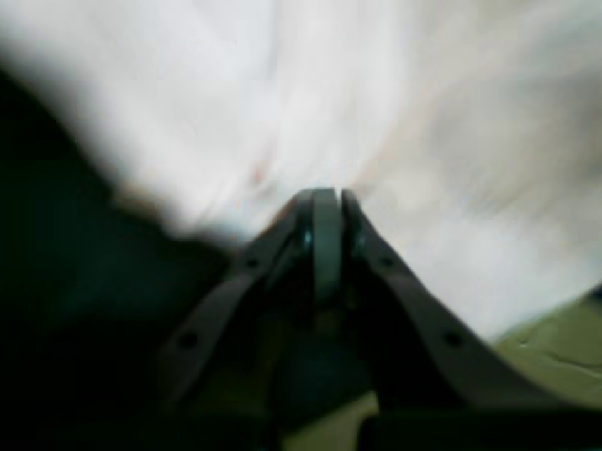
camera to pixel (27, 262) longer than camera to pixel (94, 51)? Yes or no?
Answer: Yes
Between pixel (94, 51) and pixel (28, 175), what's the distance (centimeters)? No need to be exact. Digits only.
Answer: 5
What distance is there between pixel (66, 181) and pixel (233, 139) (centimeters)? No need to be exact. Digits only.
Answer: 6
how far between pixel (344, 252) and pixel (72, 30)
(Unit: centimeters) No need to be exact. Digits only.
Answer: 10
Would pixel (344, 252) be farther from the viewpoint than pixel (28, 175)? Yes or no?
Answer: No
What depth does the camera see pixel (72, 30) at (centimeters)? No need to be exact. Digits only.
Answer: 10
